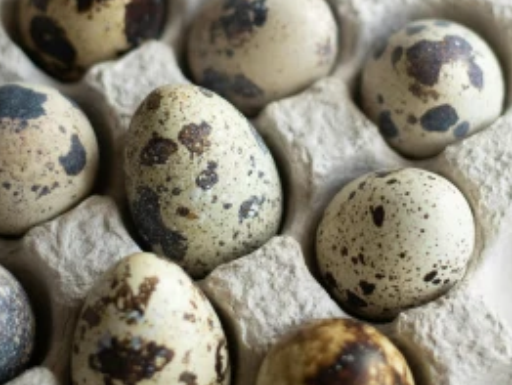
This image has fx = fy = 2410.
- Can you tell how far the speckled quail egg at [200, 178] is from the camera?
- Approximately 398 mm.
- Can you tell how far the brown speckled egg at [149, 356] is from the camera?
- Approximately 378 mm.
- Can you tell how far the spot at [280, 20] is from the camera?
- Approximately 424 mm.
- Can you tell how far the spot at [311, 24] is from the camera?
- Approximately 427 mm.
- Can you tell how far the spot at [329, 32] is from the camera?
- Approximately 430 mm.
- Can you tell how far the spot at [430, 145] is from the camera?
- Approximately 421 mm.
